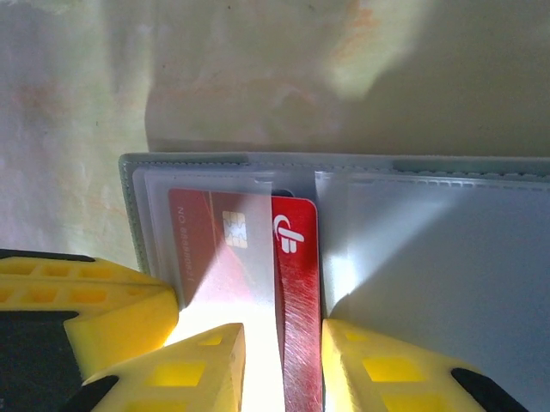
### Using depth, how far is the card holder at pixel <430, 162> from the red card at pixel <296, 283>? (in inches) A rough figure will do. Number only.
2

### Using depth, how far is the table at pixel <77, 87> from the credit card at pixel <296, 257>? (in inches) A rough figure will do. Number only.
5

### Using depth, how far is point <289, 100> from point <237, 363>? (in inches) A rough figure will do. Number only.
3

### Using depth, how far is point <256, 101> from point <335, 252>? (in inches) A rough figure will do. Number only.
2

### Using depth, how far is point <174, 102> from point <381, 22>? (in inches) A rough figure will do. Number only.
3

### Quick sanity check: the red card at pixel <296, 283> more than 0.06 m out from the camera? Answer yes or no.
Yes.

